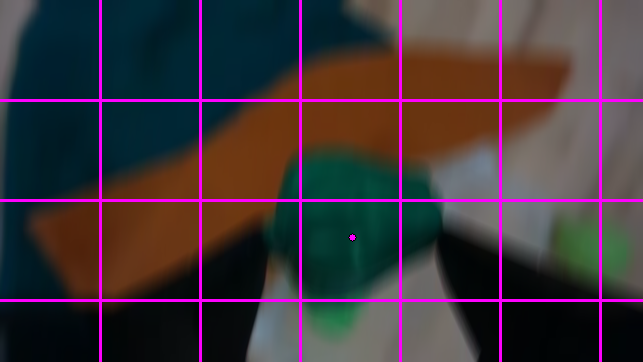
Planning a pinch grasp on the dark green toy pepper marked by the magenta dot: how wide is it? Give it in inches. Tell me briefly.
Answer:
It measures about 2 inches.
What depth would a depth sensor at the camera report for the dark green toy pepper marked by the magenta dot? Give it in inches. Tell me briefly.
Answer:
3 inches.
